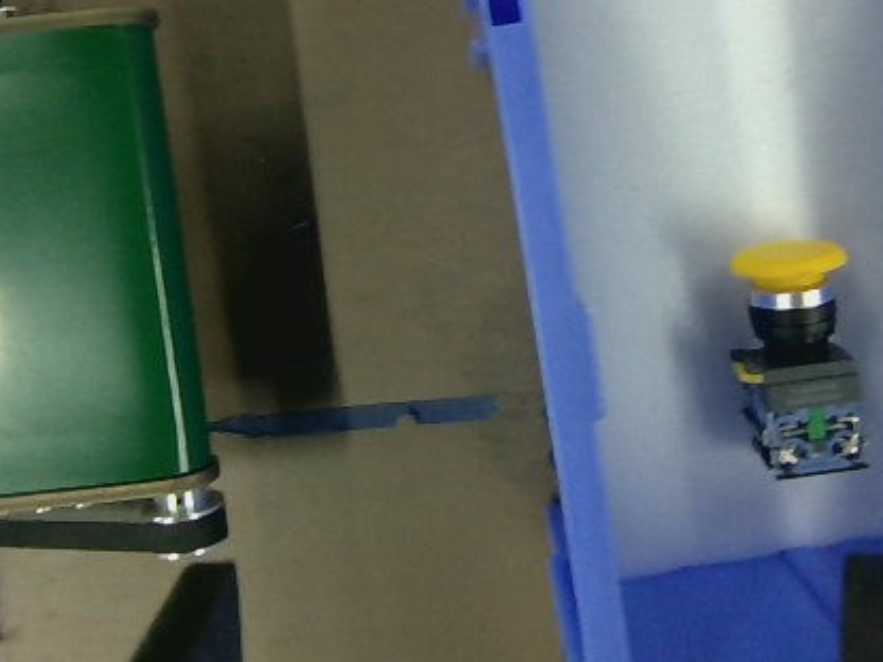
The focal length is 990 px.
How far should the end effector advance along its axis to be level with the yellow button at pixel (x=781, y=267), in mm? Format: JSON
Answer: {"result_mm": 189}
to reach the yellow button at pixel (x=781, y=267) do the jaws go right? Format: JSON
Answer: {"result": true}
